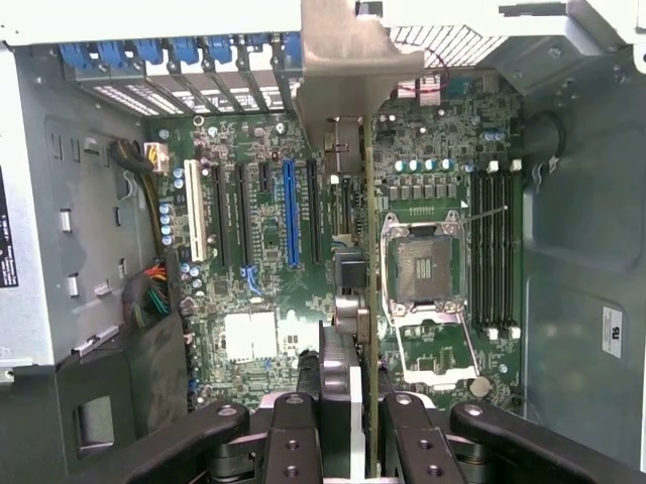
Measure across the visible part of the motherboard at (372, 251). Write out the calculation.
True size ≈ 30.4 cm
Edges: (179, 270), (519, 237)
Size in the image = sqrt((519 - 179)^2 + (270 - 237)^2) = 342 px
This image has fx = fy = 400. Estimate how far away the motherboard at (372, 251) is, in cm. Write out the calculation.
Depth = focal length * true size / size in the image = 400 * 30.4 / 342 = 35.6 cm
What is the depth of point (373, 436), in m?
0.11
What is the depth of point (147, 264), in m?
0.34
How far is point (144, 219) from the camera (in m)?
0.34
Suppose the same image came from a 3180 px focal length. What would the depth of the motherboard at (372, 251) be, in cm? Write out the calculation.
Depth = focal length * true size / size in the image = 3180 * 30.4 / 342 = 282.7 cm
